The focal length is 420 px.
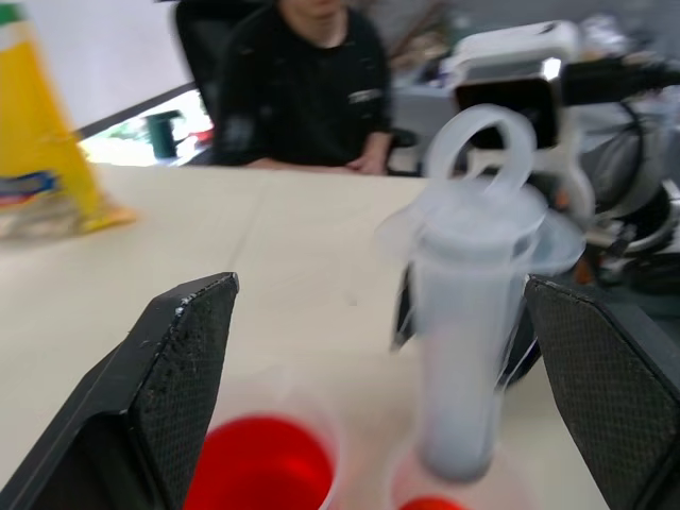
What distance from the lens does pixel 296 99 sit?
2.899ft

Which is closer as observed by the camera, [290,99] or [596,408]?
[596,408]

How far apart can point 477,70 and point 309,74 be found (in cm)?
78.8

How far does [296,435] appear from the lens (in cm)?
21.8

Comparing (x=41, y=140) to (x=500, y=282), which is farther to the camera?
(x=41, y=140)

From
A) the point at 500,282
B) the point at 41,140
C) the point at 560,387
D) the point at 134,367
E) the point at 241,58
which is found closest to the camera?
the point at 134,367

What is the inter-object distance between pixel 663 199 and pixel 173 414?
0.36 m

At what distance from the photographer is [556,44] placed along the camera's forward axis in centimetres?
15.1

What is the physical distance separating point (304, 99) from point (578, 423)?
0.90 metres

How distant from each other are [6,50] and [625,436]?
541mm

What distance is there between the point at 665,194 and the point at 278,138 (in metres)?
0.74

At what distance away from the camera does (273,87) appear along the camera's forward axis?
86.7 cm

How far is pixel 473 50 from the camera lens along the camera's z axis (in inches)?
6.58

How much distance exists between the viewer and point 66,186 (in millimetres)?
472

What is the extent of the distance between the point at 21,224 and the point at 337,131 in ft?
2.12

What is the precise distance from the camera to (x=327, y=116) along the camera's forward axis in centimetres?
92.0

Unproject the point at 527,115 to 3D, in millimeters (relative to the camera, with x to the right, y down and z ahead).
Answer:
(76, -58, 166)

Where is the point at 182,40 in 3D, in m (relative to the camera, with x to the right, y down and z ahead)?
(-0.392, -0.546, 1.032)

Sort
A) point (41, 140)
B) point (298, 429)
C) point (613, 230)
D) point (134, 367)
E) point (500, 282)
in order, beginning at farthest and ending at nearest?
point (41, 140) → point (613, 230) → point (298, 429) → point (500, 282) → point (134, 367)

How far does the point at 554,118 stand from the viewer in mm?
162

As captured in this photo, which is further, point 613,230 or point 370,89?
point 370,89

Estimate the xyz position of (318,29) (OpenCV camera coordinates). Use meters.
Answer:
(-0.043, -0.472, 0.851)

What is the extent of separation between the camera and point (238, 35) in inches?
32.99
